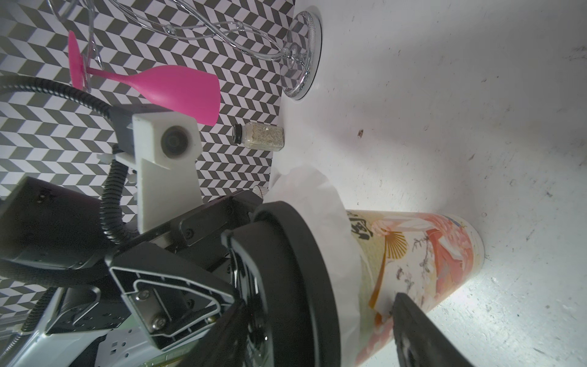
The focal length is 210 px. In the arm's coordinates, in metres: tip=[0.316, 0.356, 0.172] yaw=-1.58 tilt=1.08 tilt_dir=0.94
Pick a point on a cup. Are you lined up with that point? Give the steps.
Cup: pixel (422, 251)
Going straight down, the gripper lands at: (302, 304)
Gap right in the image ≈ 0.022 m
Gap up in the image ≈ 0.019 m
Image right, in the arm's axes = (cos(yaw), sin(yaw)) = (cos(-1.58), sin(-1.58)) = (-0.009, -1.000)
Image up, in the arm's axes = (-sin(yaw), cos(yaw)) = (1.000, -0.009)
Move = gap right × image right + gap up × image up = 0.022 × (-0.009, -1.000) + 0.019 × (1.000, -0.009) = (0.019, -0.022) m
New position = tip + move = (0.316, 0.356) + (0.019, -0.022) = (0.335, 0.334) m
Length of the move = √(0.019² + (-0.022)²) = 0.029 m
Lined up (within 0.02 m)? 0.029 ≥ 0.02, so no
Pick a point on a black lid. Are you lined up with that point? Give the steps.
Black lid: pixel (239, 131)
Going straight down, the gripper lands at: (302, 304)
Gap right in the image ≈ -0.369 m
Gap up in the image ≈ 0.194 m
Image right, in the arm's axes = (cos(yaw), sin(yaw)) = (cos(-1.58), sin(-1.58)) = (-0.009, -1.000)
Image up, in the arm's axes = (-sin(yaw), cos(yaw)) = (1.000, -0.009)
Move = gap right × image right + gap up × image up = -0.369 × (-0.009, -1.000) + 0.194 × (1.000, -0.009) = (0.197, 0.367) m
New position = tip + move = (0.316, 0.356) + (0.197, 0.367) = (0.513, 0.723) m
Length of the move = √(0.197² + 0.367²) = 0.417 m
Lined up (within 0.02 m)? 0.417 ≥ 0.02, so no
